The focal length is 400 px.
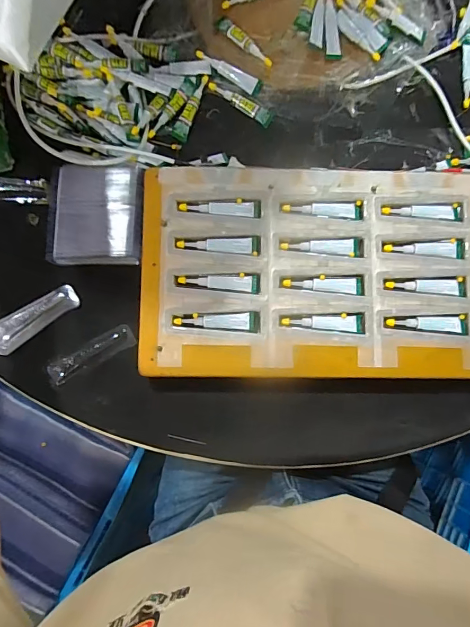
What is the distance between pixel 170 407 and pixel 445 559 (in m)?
0.290

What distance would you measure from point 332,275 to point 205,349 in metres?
0.156

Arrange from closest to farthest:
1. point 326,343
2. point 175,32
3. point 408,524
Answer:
1. point 408,524
2. point 326,343
3. point 175,32

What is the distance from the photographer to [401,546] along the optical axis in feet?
0.929

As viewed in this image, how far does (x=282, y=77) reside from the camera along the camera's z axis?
19.59 inches

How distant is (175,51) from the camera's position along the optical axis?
1.648 feet

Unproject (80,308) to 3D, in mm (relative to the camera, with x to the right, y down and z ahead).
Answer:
(-172, -4, 458)

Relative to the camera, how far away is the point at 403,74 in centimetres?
49.6

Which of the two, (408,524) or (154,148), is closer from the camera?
(408,524)

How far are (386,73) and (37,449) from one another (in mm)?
699

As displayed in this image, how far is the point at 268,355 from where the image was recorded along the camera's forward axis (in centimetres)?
41.0

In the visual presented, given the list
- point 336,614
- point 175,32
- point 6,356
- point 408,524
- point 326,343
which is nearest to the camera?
point 336,614

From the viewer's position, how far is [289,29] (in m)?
0.499

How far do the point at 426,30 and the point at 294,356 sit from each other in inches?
17.38

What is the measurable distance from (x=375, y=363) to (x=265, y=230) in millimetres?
182

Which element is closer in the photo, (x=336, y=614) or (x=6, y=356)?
(x=336, y=614)

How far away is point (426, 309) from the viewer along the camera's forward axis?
416 millimetres

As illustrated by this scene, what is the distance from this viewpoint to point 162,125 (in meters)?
0.486

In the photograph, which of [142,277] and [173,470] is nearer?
[142,277]

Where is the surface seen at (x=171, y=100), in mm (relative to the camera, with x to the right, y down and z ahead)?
(-73, -247, 490)

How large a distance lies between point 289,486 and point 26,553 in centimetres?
40.6

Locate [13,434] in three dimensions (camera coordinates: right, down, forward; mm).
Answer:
(-323, 178, 592)

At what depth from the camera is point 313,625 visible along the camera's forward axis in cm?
18.9
